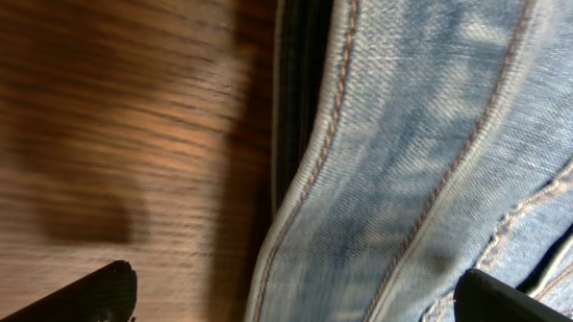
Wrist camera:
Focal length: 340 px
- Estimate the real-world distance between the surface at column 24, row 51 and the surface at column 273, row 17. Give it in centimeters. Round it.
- 6 centimeters
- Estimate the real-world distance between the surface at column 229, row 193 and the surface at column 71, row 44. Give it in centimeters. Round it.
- 6 centimeters
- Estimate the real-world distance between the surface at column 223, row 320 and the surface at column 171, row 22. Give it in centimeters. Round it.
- 11 centimeters
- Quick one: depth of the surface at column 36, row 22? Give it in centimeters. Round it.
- 8 centimeters
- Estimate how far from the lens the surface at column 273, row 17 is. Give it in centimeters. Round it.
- 9 centimeters
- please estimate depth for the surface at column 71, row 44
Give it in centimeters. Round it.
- 8 centimeters
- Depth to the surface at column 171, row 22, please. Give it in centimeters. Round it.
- 9 centimeters
